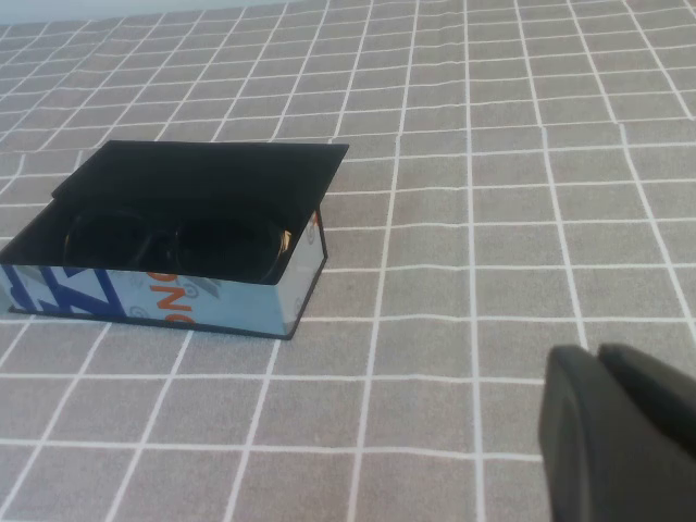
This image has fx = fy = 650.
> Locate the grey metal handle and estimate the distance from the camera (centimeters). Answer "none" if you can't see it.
none
